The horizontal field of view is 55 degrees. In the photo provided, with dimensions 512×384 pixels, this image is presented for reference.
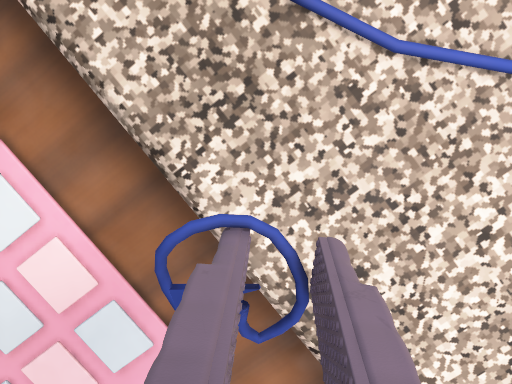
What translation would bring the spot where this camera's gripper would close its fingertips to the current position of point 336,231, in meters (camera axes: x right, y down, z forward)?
(0.037, -0.005, 0.080)

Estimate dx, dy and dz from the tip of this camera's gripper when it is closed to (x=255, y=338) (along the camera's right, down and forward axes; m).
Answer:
(-0.011, 0.039, 0.015)

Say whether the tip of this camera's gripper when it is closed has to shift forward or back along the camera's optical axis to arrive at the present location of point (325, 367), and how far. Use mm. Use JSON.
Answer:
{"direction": "back", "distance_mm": 64}

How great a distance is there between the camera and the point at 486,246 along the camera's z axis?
0.284m

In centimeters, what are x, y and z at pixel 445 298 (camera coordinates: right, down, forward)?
(11.4, 6.4, 29.3)

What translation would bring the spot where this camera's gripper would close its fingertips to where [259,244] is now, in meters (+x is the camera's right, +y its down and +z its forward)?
(-0.008, 0.003, 0.083)

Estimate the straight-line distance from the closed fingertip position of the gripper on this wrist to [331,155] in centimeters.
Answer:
9.0

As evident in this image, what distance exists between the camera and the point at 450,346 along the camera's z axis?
300mm

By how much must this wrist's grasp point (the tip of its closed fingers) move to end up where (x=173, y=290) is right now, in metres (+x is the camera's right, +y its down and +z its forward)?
(-0.048, 0.016, 0.012)

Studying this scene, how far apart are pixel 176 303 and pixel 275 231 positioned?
6.0 centimetres

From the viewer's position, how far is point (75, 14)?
0.262 meters

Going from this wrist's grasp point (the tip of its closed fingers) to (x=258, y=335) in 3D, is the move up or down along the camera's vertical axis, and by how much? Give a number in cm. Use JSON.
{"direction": "down", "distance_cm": 3.8}

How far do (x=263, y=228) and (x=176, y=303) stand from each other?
0.058m

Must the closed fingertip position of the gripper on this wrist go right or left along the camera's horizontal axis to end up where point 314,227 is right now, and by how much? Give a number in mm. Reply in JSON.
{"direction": "right", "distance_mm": 24}

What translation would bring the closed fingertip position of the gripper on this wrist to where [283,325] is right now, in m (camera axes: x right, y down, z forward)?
(0.002, 0.032, 0.012)

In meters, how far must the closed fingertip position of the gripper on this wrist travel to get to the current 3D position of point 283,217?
0.080

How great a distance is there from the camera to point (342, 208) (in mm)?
282

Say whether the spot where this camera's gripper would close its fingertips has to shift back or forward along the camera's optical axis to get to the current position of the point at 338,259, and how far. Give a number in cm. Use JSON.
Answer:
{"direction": "back", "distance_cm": 2.8}

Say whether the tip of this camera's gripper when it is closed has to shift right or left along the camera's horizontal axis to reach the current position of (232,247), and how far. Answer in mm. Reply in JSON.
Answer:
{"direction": "left", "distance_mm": 19}

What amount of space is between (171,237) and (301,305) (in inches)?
2.46
